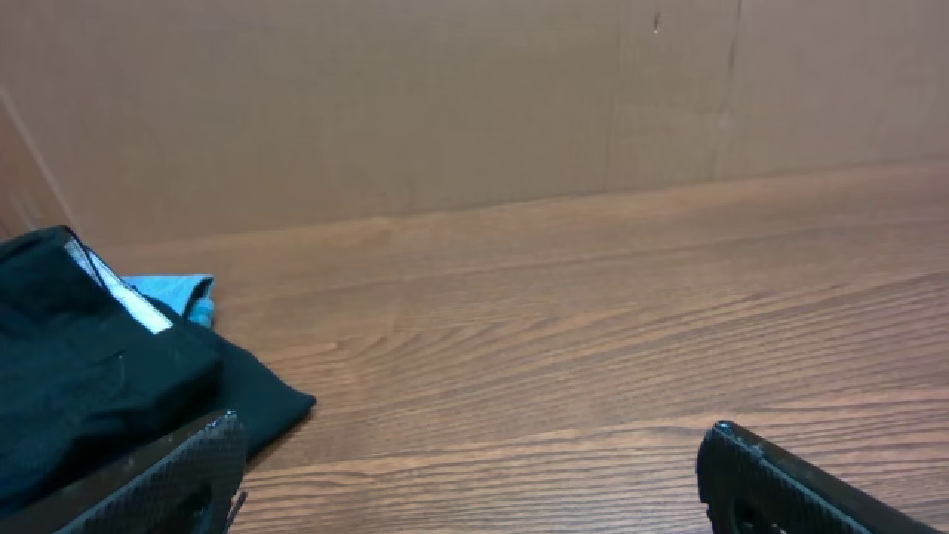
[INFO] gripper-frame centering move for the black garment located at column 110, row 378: 8.1 inches to the left; 4.0 inches down
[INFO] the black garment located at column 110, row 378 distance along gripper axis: 5.6 inches
